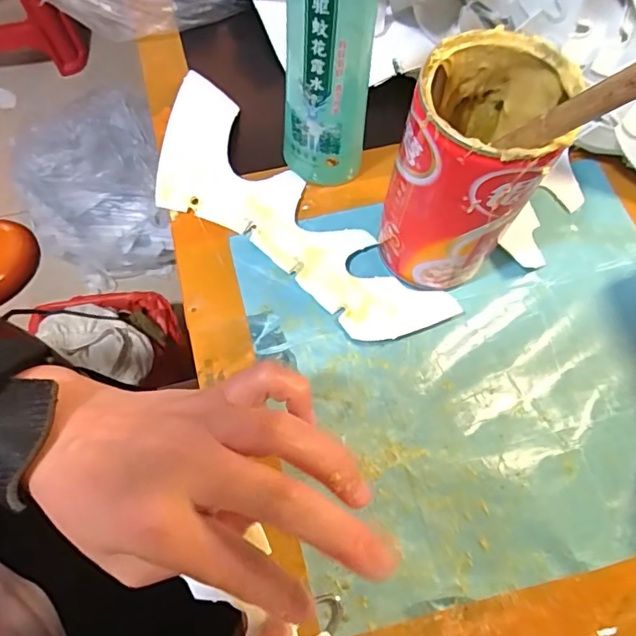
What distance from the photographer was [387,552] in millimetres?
189

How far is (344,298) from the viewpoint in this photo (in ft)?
0.96

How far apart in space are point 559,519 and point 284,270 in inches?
7.55

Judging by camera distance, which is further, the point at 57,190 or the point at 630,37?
the point at 57,190

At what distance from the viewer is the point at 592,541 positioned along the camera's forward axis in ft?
0.83

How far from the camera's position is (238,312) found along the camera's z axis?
29.3 centimetres

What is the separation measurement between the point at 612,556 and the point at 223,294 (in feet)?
0.78

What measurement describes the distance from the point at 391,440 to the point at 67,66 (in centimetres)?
141.7

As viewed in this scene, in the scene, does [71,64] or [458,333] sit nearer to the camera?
[458,333]

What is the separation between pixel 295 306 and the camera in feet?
0.97

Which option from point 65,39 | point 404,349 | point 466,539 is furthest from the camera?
point 65,39

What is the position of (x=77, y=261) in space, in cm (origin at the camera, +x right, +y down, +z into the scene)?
(-51.5, -12.1, 111.9)

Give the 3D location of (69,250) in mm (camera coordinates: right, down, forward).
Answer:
(-522, -142, 1101)

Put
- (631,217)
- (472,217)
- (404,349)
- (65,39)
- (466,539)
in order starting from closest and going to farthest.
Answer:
1. (472,217)
2. (466,539)
3. (404,349)
4. (631,217)
5. (65,39)

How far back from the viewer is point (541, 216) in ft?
1.05

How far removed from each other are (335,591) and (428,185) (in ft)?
0.62

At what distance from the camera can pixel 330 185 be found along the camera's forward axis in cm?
32.9

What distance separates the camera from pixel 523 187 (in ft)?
0.69

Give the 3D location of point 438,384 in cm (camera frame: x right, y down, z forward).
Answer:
(6.5, 3.6, 28.2)

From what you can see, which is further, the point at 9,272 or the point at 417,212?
the point at 9,272

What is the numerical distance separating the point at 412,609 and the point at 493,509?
6.0 cm

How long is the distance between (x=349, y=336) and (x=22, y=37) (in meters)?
1.34

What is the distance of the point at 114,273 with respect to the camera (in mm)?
1127
